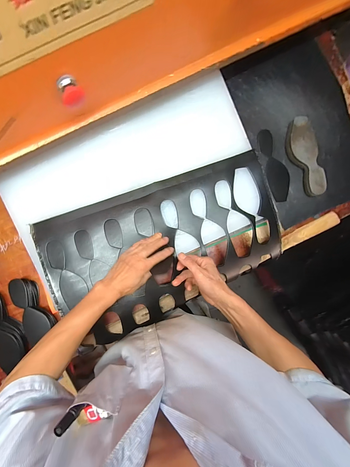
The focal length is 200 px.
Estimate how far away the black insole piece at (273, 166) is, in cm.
55.0
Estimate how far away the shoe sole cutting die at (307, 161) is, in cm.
52.9
